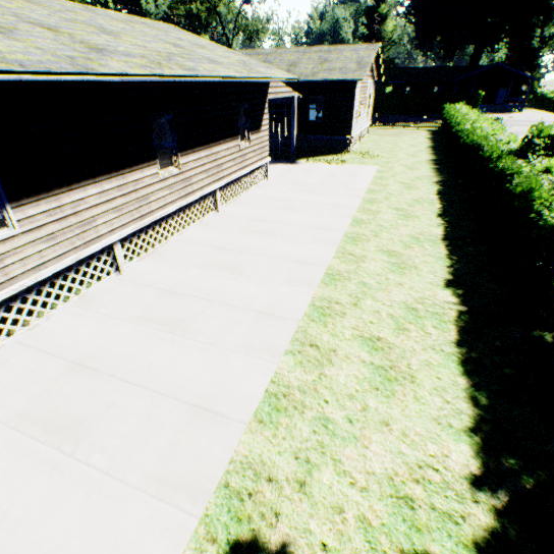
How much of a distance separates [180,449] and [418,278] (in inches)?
257

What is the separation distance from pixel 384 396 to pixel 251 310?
3189 mm

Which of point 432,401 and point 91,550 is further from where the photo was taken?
point 432,401

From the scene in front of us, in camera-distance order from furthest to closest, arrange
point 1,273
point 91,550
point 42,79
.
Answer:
point 1,273 → point 42,79 → point 91,550

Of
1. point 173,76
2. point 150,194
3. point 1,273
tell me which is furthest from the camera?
point 150,194

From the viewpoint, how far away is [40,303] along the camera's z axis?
6.65 meters

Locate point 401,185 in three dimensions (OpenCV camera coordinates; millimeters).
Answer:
(5944, -4367, 15444)

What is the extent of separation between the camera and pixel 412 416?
490 centimetres

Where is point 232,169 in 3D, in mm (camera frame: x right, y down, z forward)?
(-1771, -4302, 12855)

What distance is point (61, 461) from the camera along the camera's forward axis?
171 inches

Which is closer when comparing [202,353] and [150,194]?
[202,353]

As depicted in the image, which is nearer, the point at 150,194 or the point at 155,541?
the point at 155,541

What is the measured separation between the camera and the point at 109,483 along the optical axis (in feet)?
13.5

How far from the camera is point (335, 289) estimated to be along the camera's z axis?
7.81m

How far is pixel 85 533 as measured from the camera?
3672mm

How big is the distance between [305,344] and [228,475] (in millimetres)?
2615

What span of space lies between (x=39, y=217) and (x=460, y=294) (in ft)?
29.8

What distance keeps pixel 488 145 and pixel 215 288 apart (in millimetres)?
12630

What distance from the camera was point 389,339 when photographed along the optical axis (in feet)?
20.7

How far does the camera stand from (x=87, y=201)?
7.09 m

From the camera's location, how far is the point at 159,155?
56.7 feet

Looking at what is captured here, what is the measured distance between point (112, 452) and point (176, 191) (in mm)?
7422

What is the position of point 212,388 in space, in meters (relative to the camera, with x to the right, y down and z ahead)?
(-1.05, 1.80, 5.34)
